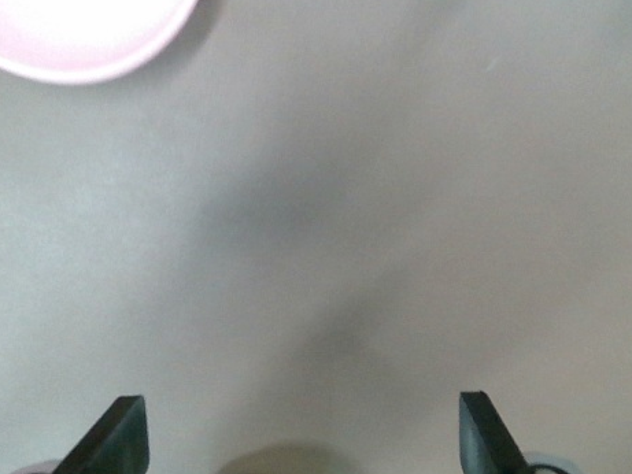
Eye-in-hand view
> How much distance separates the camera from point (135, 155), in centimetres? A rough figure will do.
30
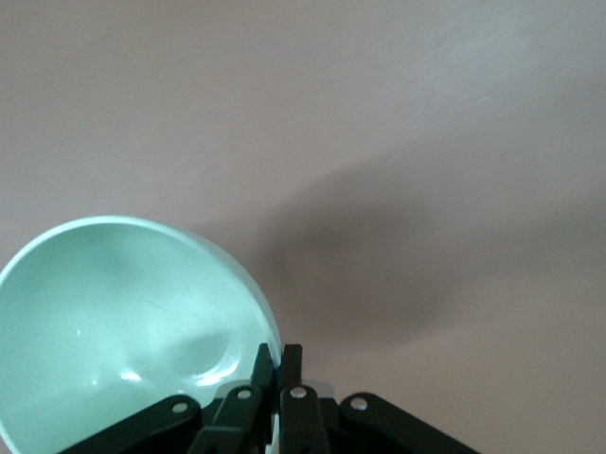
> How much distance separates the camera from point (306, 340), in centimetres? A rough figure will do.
30
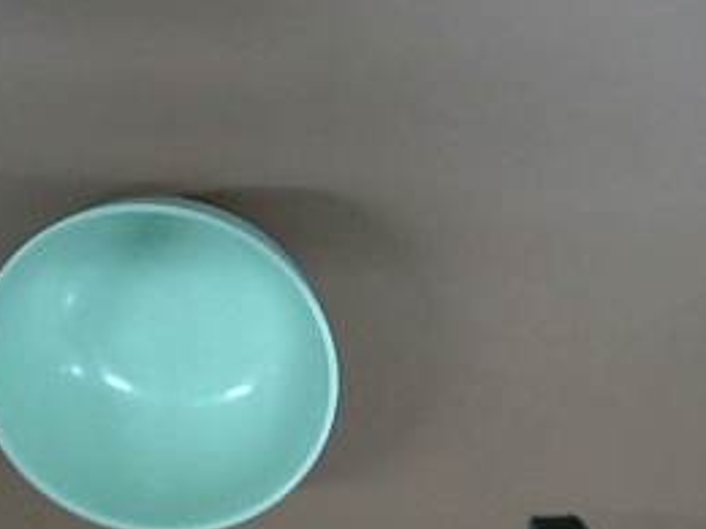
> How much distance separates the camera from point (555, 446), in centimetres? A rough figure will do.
45
